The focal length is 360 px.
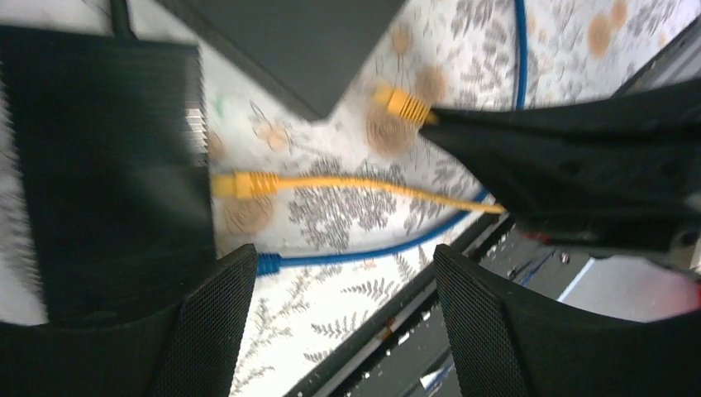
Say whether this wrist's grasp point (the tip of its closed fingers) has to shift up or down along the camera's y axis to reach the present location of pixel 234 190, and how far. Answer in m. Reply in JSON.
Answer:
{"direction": "up", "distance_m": 0.025}

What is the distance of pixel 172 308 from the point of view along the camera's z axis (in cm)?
7.9

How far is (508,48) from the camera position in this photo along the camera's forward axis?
0.278m

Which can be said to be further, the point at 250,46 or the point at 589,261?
the point at 589,261

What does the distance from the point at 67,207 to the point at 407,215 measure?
19.1cm

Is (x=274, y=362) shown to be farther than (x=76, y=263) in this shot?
Yes

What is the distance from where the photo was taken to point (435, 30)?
23.9 centimetres

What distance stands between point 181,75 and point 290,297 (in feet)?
0.444

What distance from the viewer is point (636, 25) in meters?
0.369

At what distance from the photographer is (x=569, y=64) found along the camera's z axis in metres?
0.322

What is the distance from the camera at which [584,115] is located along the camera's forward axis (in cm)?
15.3

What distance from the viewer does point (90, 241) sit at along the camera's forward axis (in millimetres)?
140

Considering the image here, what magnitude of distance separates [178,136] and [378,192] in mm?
128

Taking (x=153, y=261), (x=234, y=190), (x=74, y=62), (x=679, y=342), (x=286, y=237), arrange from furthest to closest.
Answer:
(x=286, y=237) → (x=234, y=190) → (x=153, y=261) → (x=74, y=62) → (x=679, y=342)

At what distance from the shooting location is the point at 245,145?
0.189 m

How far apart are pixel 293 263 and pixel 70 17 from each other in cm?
15.2

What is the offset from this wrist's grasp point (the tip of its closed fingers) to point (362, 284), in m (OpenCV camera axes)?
(0.009, 0.038, 0.095)

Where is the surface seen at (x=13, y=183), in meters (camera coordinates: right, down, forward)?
(-0.138, -0.008, 0.144)

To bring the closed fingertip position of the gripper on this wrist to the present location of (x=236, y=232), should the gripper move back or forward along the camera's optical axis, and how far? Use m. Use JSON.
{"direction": "forward", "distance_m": 0.045}

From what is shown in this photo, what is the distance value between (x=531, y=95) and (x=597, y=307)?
0.292 m

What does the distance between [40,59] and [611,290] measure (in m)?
0.560

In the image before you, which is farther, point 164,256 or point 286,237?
point 286,237

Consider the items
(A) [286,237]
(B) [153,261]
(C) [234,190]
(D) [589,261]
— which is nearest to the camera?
(B) [153,261]

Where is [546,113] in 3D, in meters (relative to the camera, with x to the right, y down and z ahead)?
(0.090, -0.041, 0.164)

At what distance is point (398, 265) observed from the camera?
257 mm

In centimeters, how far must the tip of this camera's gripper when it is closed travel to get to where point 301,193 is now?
7.0

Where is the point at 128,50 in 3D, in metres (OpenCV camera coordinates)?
(-0.086, -0.059, 0.136)
